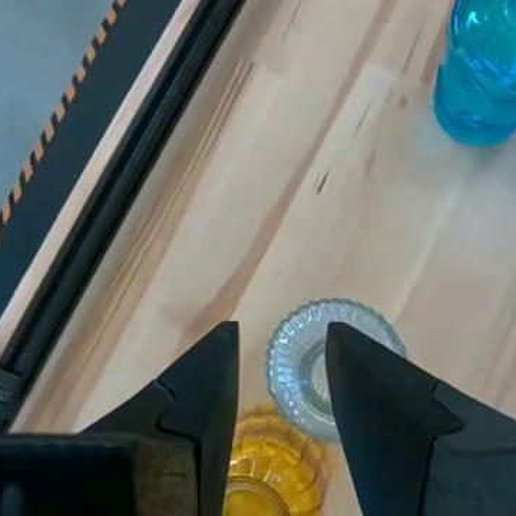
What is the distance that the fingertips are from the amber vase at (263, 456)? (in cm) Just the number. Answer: 9.5
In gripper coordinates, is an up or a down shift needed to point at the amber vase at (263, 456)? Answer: down
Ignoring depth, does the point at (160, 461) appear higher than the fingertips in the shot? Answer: no
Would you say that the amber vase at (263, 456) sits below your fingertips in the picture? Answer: yes
